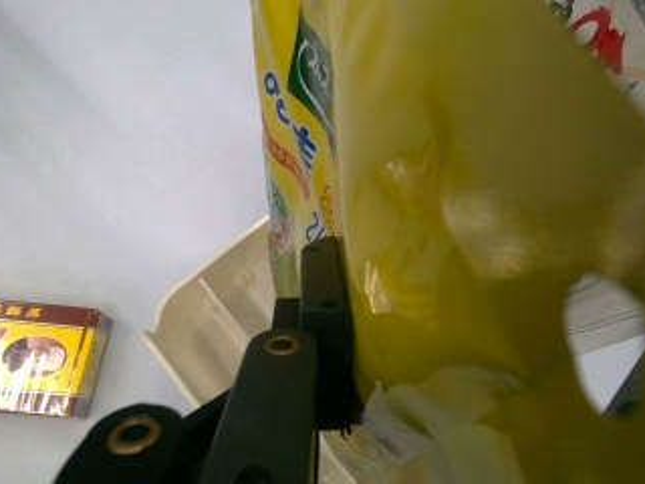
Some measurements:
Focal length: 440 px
the point at (184, 297) depth (from camera) (m):
0.236
the point at (208, 297) depth (from camera) (m):
0.246
sensor-to-point at (77, 234) distance (m):
0.291
nearer item, the point at (194, 361) vs the point at (136, 103):
point at (194, 361)
lens-to-point at (67, 222) distance (m):
0.293
camera-to-point at (162, 45) distance (m):
0.364
